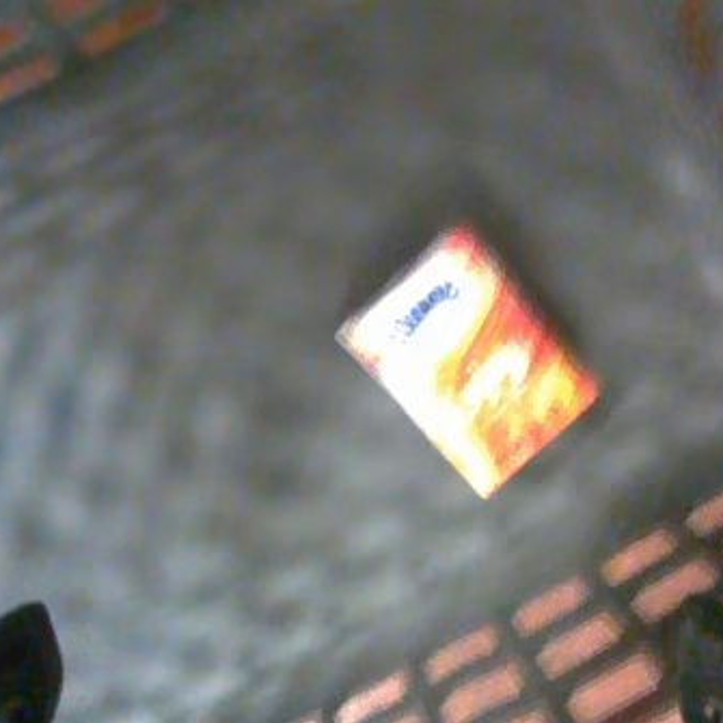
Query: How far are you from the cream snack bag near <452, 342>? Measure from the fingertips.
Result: About 5.6 in from the cream snack bag near <452, 342>.
